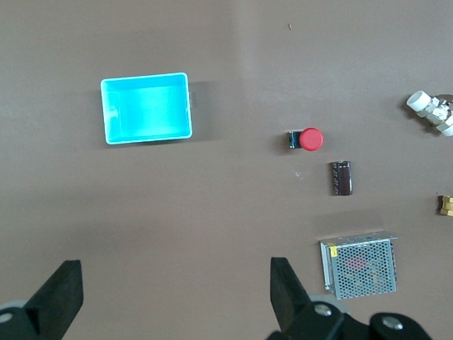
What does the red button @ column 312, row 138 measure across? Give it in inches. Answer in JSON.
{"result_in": 1.5}
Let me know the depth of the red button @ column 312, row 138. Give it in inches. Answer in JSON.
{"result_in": 21.0}
